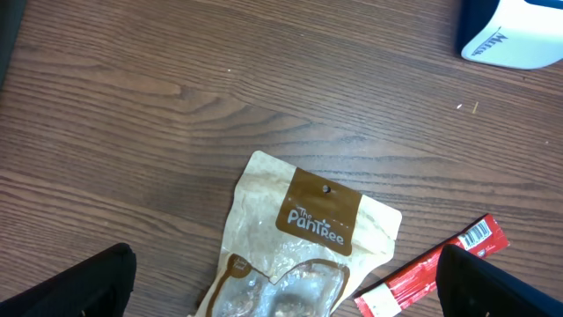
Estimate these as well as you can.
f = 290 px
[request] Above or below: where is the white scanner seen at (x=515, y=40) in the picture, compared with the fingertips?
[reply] The white scanner seen at (x=515, y=40) appears above the fingertips in the picture.
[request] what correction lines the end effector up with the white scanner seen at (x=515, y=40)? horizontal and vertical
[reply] Shift 20.8 cm to the right and 5.7 cm up.
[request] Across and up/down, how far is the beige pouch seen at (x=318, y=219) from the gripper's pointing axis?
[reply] The in-plane displacement from the gripper axis to the beige pouch seen at (x=318, y=219) amounts to 3.3 cm to the right and 8.8 cm down.
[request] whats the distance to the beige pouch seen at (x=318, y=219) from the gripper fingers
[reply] The gap is 16.4 cm.
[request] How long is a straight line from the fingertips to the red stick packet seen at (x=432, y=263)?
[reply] 4.9 cm, roughly.
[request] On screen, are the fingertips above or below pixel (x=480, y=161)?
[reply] The fingertips appear below pixel (x=480, y=161) in the photo.
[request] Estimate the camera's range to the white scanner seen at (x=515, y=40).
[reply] Around 25.2 cm.
